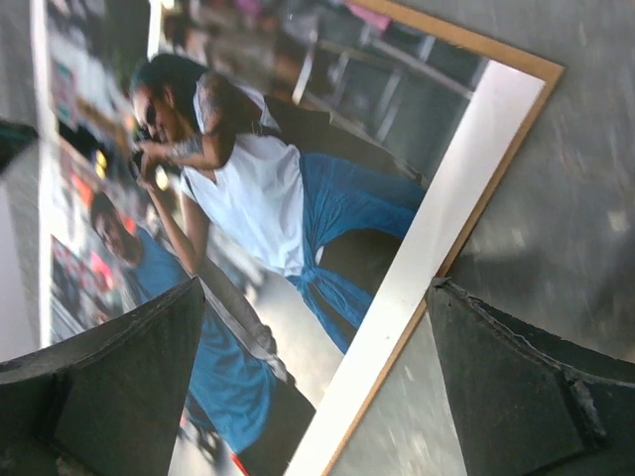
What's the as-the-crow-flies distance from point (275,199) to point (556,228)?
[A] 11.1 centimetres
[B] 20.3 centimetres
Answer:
A
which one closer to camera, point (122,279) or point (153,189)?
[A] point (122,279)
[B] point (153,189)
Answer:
B
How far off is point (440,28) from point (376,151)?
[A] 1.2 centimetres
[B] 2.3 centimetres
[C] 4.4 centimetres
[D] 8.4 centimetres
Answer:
C
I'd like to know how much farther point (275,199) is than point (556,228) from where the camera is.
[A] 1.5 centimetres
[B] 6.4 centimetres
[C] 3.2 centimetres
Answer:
B
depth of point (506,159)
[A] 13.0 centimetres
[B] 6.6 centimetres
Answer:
A
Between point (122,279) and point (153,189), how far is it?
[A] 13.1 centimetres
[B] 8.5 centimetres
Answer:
B
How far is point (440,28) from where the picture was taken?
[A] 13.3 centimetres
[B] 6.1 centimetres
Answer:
A
